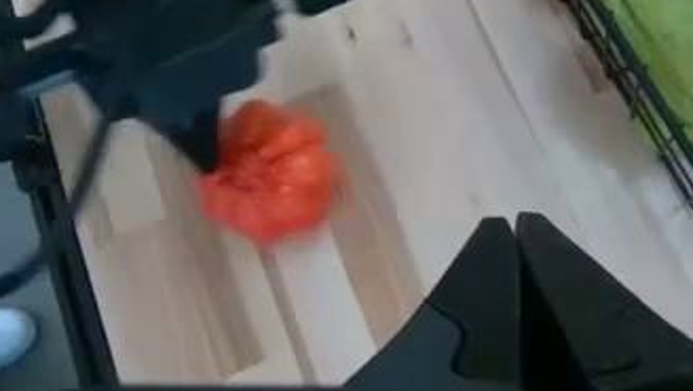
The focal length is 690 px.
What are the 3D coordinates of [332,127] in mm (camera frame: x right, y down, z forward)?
(-7, -42, 423)

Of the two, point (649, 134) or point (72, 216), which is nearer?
point (649, 134)

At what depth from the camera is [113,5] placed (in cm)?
27.6

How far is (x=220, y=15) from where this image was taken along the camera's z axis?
0.857 ft

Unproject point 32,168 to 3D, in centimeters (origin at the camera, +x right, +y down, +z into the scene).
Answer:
(-18.9, -1.8, 44.6)

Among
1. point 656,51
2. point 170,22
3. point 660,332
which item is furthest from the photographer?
point 656,51

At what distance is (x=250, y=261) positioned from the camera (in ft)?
1.371

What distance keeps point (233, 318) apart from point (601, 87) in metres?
0.257

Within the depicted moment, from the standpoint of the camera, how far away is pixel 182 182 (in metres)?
0.433

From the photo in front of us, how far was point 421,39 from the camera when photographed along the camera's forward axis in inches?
16.62

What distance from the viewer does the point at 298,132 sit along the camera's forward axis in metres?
0.378

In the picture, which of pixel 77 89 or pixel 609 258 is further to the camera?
pixel 77 89

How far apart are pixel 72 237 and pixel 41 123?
7.4cm

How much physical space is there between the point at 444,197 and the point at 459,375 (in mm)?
346

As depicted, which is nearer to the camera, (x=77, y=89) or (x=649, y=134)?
(x=649, y=134)

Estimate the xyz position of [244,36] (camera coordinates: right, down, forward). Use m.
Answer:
(-0.038, -0.060, 0.263)

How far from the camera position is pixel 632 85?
353 mm

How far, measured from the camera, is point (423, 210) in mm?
405

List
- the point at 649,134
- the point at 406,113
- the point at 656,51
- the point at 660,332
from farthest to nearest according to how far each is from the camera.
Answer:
the point at 406,113
the point at 649,134
the point at 656,51
the point at 660,332

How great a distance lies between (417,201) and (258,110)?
4.15 inches

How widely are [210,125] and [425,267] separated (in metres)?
0.145

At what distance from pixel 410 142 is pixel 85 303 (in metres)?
0.212

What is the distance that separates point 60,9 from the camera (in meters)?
0.291
